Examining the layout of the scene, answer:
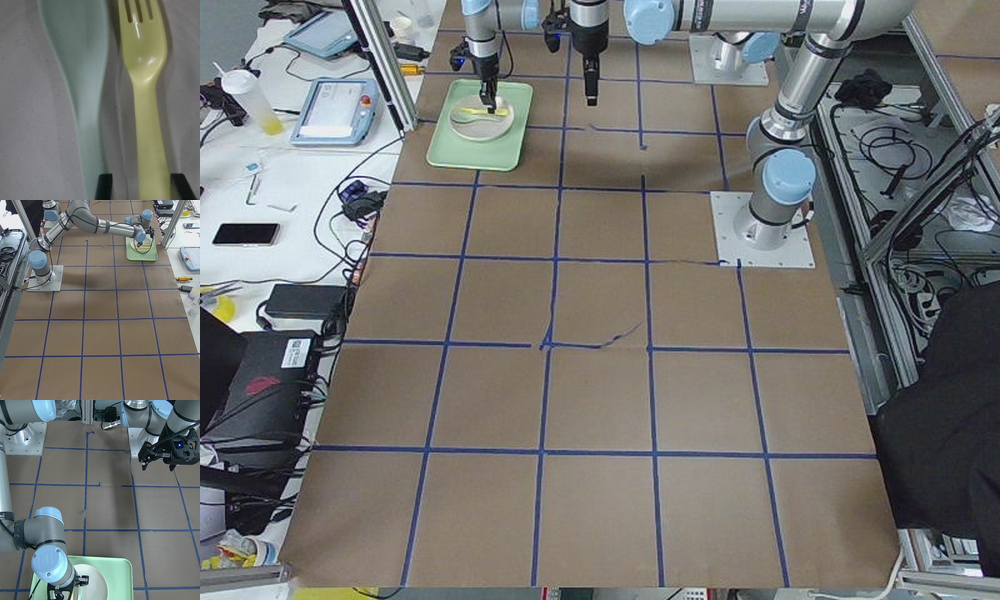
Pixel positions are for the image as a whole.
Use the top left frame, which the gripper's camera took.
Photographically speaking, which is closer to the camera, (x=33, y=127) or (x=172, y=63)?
(x=172, y=63)

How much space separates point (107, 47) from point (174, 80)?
0.140ft

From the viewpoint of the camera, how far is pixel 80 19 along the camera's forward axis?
0.515 ft

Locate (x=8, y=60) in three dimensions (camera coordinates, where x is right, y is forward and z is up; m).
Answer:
(-0.054, 0.174, 0.024)

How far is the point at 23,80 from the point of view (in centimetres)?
17.6

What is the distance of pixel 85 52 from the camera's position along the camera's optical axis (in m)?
0.161

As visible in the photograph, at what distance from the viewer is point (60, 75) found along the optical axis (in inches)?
6.79

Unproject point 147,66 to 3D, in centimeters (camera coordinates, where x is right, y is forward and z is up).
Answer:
(2.6, 15.5, 1.8)

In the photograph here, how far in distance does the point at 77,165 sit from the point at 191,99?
0.260ft

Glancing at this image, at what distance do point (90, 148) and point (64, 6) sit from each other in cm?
8.2

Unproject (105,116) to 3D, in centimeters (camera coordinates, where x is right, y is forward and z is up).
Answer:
(0.3, 17.2, -1.0)

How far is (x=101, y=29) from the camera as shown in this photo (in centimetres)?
15.6

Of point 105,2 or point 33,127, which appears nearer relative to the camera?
point 105,2

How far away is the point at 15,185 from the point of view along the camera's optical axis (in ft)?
0.619

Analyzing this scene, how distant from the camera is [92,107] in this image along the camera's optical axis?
166mm

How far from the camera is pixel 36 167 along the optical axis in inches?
7.27

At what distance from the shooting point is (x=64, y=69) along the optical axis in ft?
0.546

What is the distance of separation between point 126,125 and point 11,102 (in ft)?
0.232

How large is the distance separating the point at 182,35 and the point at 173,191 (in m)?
0.083

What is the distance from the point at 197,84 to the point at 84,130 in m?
0.070
